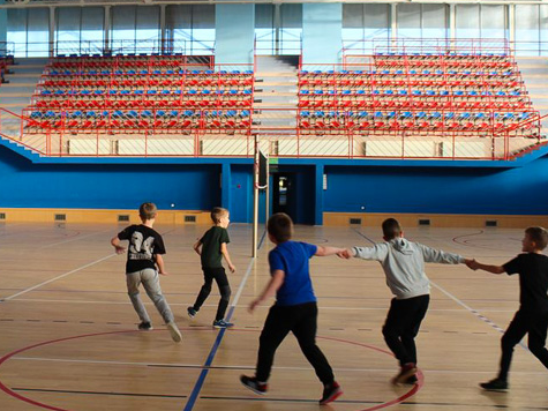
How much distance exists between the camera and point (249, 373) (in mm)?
6961

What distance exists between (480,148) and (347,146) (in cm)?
558

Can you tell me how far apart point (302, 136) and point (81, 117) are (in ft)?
34.2

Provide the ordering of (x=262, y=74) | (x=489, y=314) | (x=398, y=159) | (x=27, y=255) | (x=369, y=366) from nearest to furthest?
(x=369, y=366) < (x=489, y=314) < (x=27, y=255) < (x=398, y=159) < (x=262, y=74)

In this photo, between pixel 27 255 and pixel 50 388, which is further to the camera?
pixel 27 255

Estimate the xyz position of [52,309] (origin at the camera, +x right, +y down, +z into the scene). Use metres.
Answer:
(-3.10, 1.46, 10.07)

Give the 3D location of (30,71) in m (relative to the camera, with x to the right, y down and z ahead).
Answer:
(-13.05, -7.22, 38.68)

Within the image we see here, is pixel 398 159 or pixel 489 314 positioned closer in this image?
pixel 489 314

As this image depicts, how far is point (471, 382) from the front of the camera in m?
6.88

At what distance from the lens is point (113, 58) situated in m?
38.7

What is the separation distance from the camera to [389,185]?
3170 centimetres

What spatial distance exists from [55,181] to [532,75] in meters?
24.3

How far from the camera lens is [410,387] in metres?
6.63

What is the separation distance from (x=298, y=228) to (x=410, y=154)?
244 inches

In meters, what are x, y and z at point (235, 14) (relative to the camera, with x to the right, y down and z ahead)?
(-2.00, -9.89, 38.32)

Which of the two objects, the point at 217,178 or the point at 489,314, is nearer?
the point at 489,314

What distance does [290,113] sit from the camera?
3490 cm

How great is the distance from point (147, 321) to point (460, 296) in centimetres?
602

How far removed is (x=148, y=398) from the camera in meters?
5.99

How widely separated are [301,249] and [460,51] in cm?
3753

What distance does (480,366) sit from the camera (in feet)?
24.7

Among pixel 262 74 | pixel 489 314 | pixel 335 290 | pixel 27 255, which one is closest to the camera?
pixel 489 314

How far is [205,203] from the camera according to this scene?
31463mm
